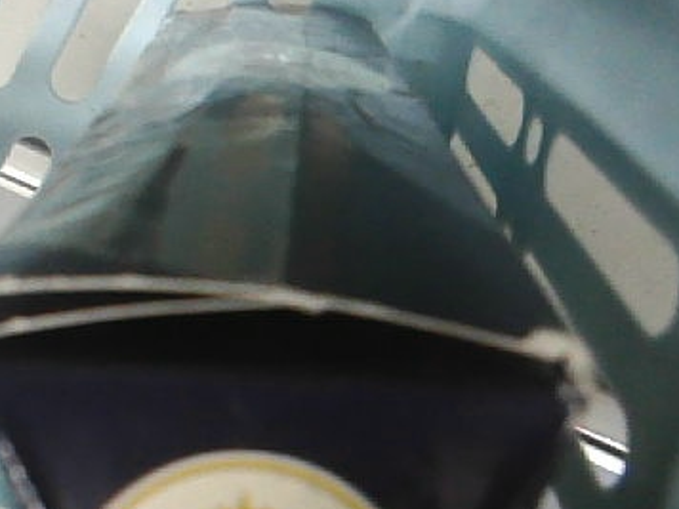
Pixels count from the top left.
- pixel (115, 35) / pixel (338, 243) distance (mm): 139
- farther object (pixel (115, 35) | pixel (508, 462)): pixel (115, 35)
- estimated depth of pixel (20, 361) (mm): 61
